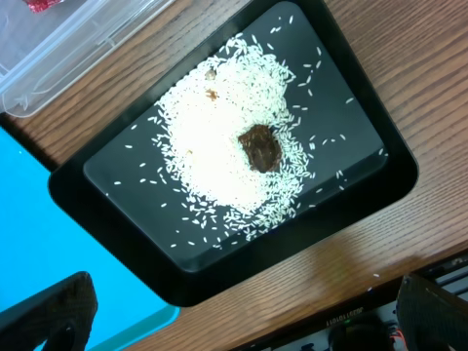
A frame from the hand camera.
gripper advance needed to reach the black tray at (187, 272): 21 cm
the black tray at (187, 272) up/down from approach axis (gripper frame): down by 18 cm
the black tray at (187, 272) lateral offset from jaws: left by 7 cm
